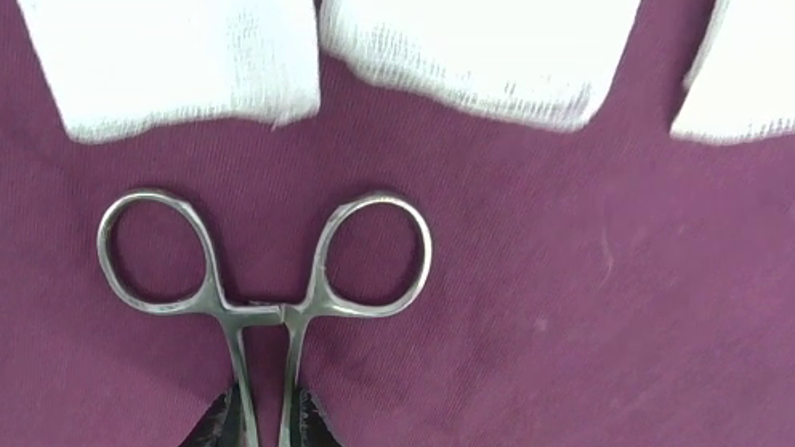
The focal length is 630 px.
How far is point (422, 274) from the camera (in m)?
0.132
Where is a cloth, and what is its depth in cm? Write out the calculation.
Pixel: (172, 15)
Edge pixels: (28, 25), (313, 9)
Span in the image = sqrt((313 - 28)**2 + (25 - 9)**2) = 285 px
Real span ~ 4.8 cm
Depth = focal length * real span / span in the image = 630 * 4.8 / 285 = 10.6 cm
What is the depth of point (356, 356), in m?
0.144
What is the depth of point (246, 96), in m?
0.108
